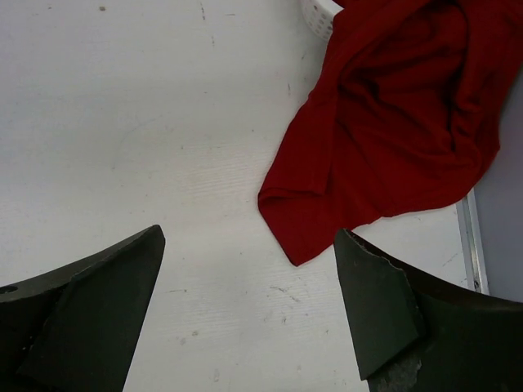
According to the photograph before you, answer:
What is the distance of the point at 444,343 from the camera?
0.204 ft

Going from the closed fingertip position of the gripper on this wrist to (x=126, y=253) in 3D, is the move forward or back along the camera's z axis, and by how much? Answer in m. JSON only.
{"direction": "back", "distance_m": 0.038}

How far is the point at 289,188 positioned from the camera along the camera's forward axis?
1.154 feet

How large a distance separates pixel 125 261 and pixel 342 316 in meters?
0.32

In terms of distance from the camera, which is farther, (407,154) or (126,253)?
(407,154)

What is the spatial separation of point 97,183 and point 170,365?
21.4 cm

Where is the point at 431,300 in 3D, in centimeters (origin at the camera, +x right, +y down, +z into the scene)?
(3.8, 2.2, 7.0)

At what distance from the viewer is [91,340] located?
0.289ft

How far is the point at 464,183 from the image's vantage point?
0.38m

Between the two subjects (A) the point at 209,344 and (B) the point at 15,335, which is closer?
(B) the point at 15,335

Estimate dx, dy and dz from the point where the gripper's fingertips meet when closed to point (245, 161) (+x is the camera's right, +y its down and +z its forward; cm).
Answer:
(-1.2, -6.2, 21.5)

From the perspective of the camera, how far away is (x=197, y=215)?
0.36 metres

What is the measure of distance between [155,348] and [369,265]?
0.32 metres

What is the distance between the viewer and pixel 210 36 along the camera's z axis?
0.37m

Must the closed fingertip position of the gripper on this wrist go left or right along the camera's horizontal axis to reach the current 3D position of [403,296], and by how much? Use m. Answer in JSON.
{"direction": "right", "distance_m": 0.042}

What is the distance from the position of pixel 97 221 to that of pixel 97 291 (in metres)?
0.29

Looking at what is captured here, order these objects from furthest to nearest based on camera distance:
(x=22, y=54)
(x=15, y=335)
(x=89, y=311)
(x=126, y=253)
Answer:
(x=22, y=54)
(x=126, y=253)
(x=89, y=311)
(x=15, y=335)

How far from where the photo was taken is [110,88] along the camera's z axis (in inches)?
13.89

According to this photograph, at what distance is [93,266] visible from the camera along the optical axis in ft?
0.31

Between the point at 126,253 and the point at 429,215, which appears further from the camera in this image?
the point at 429,215

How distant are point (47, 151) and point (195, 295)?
0.23 meters

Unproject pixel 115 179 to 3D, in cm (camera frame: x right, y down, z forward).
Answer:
(-16.0, -2.4, 34.9)

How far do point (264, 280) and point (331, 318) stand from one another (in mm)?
90

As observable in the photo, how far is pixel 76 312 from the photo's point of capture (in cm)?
8.1

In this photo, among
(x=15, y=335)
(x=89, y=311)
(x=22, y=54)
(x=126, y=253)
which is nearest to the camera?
(x=15, y=335)

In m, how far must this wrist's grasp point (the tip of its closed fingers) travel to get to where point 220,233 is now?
0.21

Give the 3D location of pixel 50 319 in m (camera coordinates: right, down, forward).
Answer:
(-0.048, 0.027, 0.071)
